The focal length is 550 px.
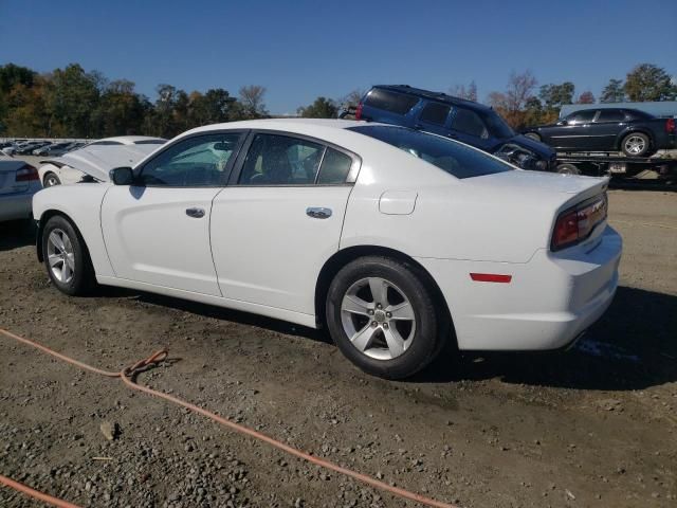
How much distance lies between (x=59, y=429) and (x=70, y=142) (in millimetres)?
59793

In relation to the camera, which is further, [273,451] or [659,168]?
[659,168]

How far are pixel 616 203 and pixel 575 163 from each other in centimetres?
311

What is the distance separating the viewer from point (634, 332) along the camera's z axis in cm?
396

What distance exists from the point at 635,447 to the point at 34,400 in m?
3.11

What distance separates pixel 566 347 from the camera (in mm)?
2906

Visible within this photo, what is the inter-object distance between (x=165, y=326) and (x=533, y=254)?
9.00 feet

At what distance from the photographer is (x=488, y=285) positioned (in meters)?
2.86

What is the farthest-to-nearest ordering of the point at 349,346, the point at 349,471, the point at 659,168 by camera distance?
1. the point at 659,168
2. the point at 349,346
3. the point at 349,471

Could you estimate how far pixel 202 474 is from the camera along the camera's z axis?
2.38 m

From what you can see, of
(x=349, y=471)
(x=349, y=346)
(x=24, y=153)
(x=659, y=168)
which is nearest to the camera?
(x=349, y=471)

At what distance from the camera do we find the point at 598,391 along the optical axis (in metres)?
3.12

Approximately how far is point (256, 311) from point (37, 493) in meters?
1.73

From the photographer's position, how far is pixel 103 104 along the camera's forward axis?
78812mm

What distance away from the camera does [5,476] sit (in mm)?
2371

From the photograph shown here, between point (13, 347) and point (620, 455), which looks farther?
point (13, 347)

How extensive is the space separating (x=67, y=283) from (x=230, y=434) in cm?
280

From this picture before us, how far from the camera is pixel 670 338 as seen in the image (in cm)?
387

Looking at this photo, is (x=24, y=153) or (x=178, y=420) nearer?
(x=178, y=420)

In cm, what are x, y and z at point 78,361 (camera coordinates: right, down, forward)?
(-167, 69, 354)

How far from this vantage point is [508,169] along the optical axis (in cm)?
389

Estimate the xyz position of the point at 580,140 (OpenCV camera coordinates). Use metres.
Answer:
(6.74, -3.17, 15.36)

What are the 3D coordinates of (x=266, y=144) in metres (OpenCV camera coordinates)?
(-0.49, -0.75, 3.76)
